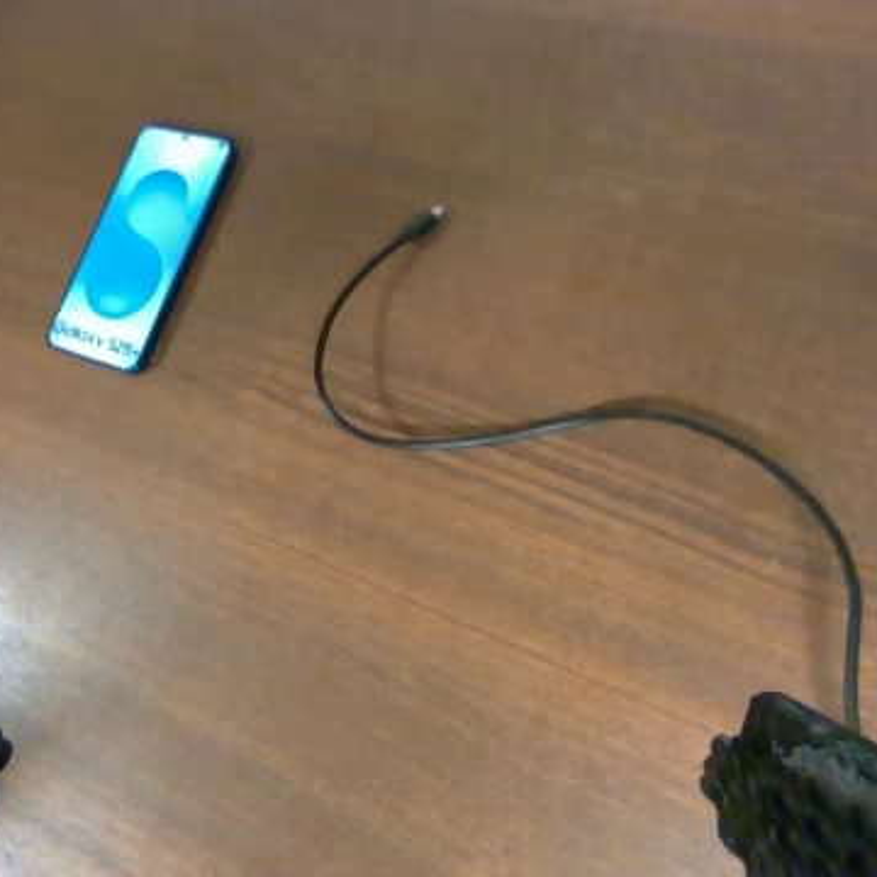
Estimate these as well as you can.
How much lateral travel brings the tool tip in line with the phone near (125, 281) in cm? Count right as positive.
=> -15.1
How far does the TCP still need to travel forward to reach the level of the phone near (125, 281) in cm?
=> 41.2
